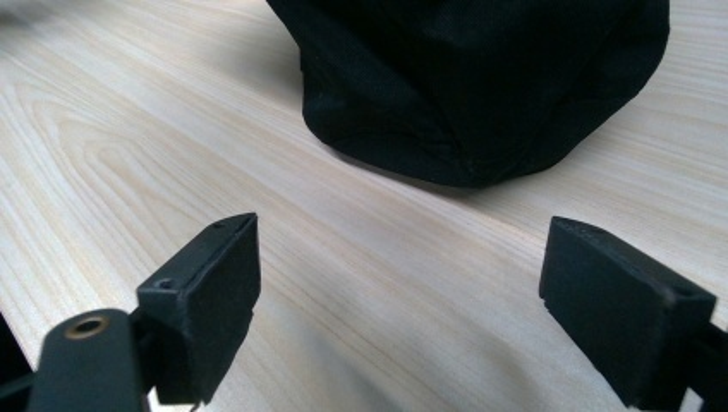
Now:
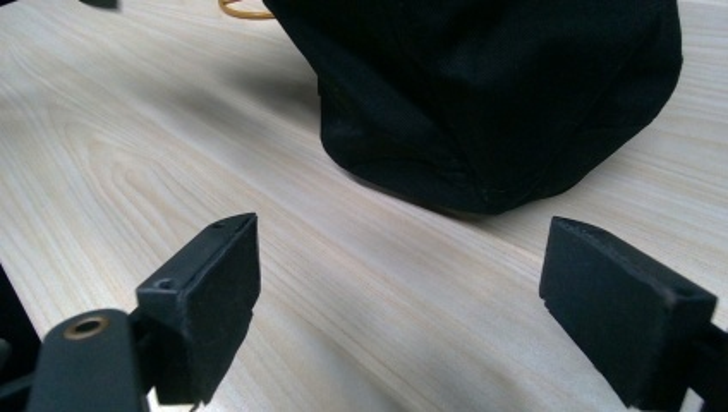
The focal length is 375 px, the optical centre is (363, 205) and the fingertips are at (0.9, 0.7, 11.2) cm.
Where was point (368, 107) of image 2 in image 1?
[350, 77]
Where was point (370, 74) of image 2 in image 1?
[351, 42]
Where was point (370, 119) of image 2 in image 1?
[352, 89]
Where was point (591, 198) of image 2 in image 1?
[576, 173]
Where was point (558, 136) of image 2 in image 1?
[544, 107]
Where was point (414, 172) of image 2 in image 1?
[398, 146]
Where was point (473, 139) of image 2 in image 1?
[457, 110]
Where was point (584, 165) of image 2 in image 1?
[570, 138]
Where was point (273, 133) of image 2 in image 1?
[254, 110]
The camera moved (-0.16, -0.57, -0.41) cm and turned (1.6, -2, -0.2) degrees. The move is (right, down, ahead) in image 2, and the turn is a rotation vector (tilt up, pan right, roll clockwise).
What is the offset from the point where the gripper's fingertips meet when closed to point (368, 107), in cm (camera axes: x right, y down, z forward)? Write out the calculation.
In image 1: (350, 77)
Lens distortion: small
With the camera's turn undone = (350, 77) rotated by (-1.6, 2, 0.2) degrees = (364, 89)
Parallax in y = 89 - 107 = -18 px
Pixels from centre = 89 - 205 = -116 px
Depth = (focal length * move down - pixels from centre * move ahead) / parallax = (375 * (-0.57) - (-116) * (-0.41)) / (-18) = (-213.75 - 47.56) / (-18) = -261.31 / (-18) = 14.5 cm
Right of the camera = (x - centre x) * depth / focal length = (368 - 363) * 14.5 / 375 = 0.2 cm
Down from the camera = (y - centre y) * depth / focal length = (107 - 205) * 14.5 / 375 = -3.8 cm
From the fingertips = (right, down, depth) - fingertips = (0.2, -3.8, 14.5) - (0.9, 0.7, 11.2) = (-0.7, -4.5, 3.3) cm
Between the fingers? no
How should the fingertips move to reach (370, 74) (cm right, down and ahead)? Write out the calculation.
In image 1: (351, 42)
Lens distortion: small
With the camera's turn undone = (351, 42) rotated by (-1.6, 2, 0.2) degrees = (365, 54)
Parallax in y = 54 - 74 = -20 px
Pixels from centre = 54 - 205 = -151 px
Depth = (focal length * move down - pixels from centre * move ahead) / parallax = (375 * (-0.57) - (-151) * (-0.41)) / (-20) = (-213.75 - 61.91) / (-20) = -275.66 / (-20) = 13.8 cm
Right of the camera = (x - centre x) * depth / focal length = (370 - 363) * 13.8 / 375 = 0.3 cm
Down from the camera = (y - centre y) * depth / focal length = (74 - 205) * 13.8 / 375 = -4.8 cm
From the fingertips = (right, down, depth) - fingertips = (0.3, -4.8, 13.8) - (0.9, 0.7, 11.2) = (-0.6, -5.5, 2.6) cm
Between the fingers? no
